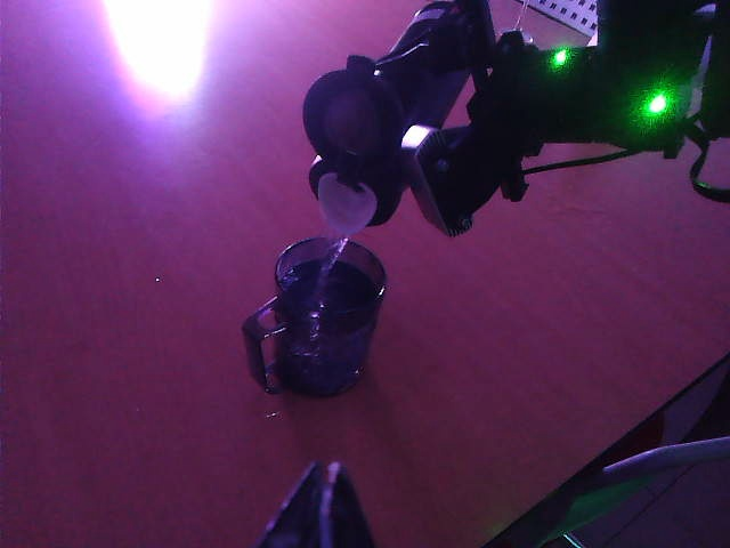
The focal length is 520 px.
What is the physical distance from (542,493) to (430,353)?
13.8 centimetres

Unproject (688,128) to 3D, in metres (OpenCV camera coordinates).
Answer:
(0.175, -0.082, 0.290)

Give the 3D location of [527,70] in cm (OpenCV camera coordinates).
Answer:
(9.1, -12.1, 30.8)

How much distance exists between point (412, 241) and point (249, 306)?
0.634ft

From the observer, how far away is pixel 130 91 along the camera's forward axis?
703 mm

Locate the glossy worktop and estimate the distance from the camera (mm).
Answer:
(137,378), 394 mm

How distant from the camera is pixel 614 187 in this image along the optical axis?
707mm

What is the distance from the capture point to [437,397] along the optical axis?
420mm

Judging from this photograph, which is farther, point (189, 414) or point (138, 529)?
point (189, 414)

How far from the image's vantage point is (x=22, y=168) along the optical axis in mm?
554

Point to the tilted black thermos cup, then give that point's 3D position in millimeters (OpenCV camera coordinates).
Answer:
[387, 109], at (7, -93, 291)

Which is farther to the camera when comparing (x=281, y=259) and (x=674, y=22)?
(x=281, y=259)

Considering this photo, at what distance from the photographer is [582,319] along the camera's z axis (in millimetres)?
511

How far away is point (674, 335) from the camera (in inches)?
20.21

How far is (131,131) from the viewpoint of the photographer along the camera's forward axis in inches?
25.00

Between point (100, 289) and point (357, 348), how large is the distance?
0.788 feet

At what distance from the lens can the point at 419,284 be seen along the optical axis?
0.512 meters

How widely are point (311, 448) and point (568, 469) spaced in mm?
192

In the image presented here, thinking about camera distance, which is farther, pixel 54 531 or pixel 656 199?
pixel 656 199
